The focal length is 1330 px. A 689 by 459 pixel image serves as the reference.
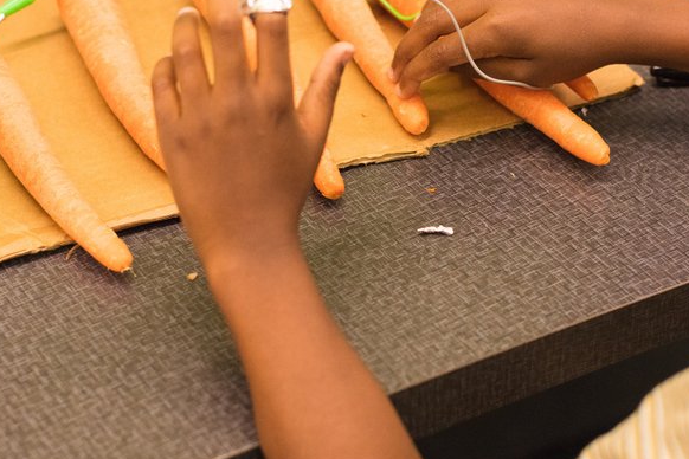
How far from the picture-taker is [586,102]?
3.13 ft

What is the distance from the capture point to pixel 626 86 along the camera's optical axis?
965 millimetres

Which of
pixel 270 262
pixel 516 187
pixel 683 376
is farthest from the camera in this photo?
pixel 516 187

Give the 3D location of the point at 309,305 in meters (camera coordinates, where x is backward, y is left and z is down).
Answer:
(-0.73, 0.02, 0.04)

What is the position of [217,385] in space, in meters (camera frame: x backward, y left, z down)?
(-0.76, 0.07, 0.09)

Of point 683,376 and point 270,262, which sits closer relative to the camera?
point 683,376

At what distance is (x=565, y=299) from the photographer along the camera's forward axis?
2.66 feet

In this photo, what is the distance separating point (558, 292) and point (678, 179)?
0.49ft

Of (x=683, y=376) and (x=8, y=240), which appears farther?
(x=8, y=240)

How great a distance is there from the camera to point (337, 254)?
2.77 feet

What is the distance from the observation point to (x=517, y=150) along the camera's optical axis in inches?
36.3

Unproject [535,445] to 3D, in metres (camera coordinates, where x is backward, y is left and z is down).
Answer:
(-1.44, -0.21, 0.23)

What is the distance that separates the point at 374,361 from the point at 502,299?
0.09m

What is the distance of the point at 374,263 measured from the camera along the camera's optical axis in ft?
2.75

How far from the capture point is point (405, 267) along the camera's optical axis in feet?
2.74

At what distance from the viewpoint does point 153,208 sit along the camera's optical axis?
0.87 metres

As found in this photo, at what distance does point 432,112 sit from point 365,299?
193mm

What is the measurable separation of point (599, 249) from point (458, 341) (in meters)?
0.13

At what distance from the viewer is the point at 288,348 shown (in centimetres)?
72

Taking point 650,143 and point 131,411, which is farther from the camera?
point 650,143

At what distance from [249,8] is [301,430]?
27 cm

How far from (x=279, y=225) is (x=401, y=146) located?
199 millimetres

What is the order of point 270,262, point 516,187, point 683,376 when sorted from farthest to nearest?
point 516,187, point 270,262, point 683,376
